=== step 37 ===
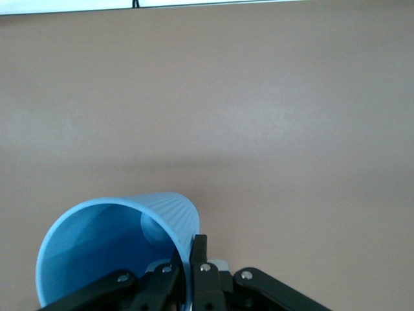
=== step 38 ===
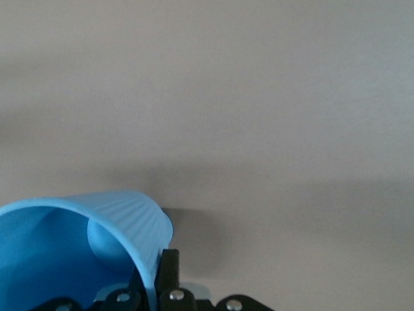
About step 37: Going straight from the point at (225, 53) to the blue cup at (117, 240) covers 468 mm.
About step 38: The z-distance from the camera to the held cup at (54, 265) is 201 mm.
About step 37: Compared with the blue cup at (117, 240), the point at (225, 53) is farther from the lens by 346 mm.
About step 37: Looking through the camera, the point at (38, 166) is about 593 mm away.
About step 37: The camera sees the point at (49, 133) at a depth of 586 mm.
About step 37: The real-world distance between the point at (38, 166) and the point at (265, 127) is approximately 541 mm.
